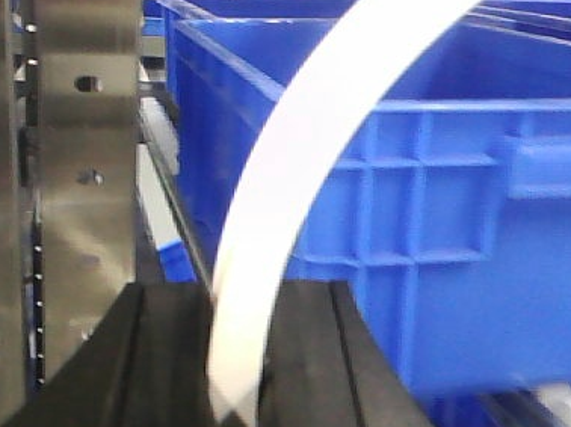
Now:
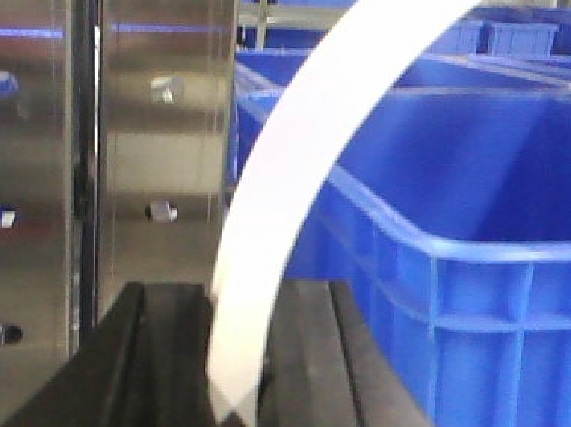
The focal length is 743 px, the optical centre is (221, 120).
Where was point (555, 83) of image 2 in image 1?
[477, 15]
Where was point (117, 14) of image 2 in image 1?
out of view
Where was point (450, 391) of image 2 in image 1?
[319, 218]
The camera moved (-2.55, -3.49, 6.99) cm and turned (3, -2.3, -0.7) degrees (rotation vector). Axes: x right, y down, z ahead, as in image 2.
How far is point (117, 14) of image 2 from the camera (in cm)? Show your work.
In image 1: out of view, so can't triangulate
Depth by eye ≈ 25.4 cm
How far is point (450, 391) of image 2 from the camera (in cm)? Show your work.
In image 1: (319, 218)
Lens distortion: small
Corrected for the turn = (319, 218) rotated by (-3, 2.3, 0.7) degrees = (349, 260)
Shift in y = 260 - 391 = -131 px
Pixels from centre = 260 - 120 = 140 px
Depth = (focal length × move down - pixels from centre × move ahead) / shift = (743 × (-3.49) - 140 × 6.99) / (-131) = (-2593.07 - 978.6) / (-131) = -3571.67 / (-131) = 27.3 cm
